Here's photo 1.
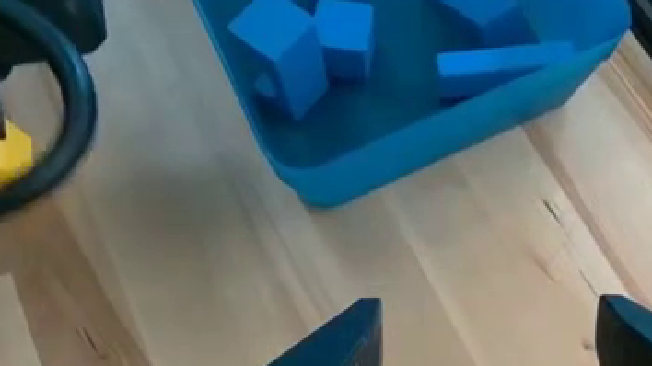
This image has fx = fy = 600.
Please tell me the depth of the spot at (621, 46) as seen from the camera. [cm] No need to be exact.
Close to 34 cm.
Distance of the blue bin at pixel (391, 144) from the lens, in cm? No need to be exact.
Approximately 27 cm.
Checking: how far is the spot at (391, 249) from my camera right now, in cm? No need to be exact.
Roughly 30 cm from the viewpoint.
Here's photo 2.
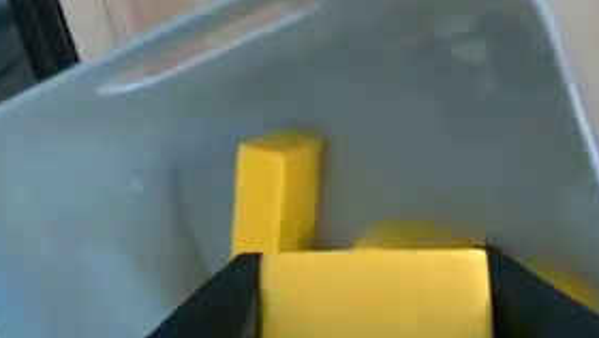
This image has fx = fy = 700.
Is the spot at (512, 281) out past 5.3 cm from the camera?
Yes
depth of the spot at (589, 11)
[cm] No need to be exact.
17 cm, roughly.
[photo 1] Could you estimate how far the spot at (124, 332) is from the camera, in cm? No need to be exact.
It's about 30 cm away.
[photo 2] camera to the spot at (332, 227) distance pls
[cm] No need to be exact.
I'd say 21 cm.
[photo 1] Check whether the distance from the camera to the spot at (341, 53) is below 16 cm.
No
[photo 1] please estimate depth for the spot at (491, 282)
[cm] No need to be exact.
29 cm from the camera.
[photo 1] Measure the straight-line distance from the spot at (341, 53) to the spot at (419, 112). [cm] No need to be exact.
Somewhere around 5 cm.
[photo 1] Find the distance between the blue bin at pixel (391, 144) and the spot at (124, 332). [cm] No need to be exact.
roughly 15 cm
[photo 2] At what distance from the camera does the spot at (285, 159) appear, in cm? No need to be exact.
It's roughly 19 cm from the lens.
